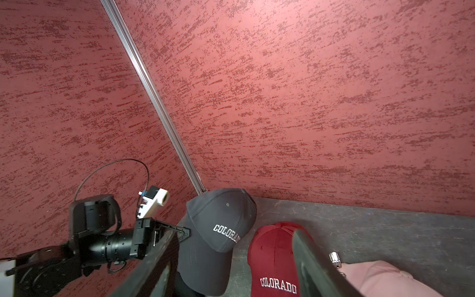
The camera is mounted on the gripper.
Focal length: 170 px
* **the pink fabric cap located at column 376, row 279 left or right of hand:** right
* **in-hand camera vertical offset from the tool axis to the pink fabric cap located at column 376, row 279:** 237 millimetres down
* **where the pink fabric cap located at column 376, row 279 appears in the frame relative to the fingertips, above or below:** below
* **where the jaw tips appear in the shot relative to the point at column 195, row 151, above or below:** below
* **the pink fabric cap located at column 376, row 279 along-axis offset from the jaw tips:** 102 millimetres
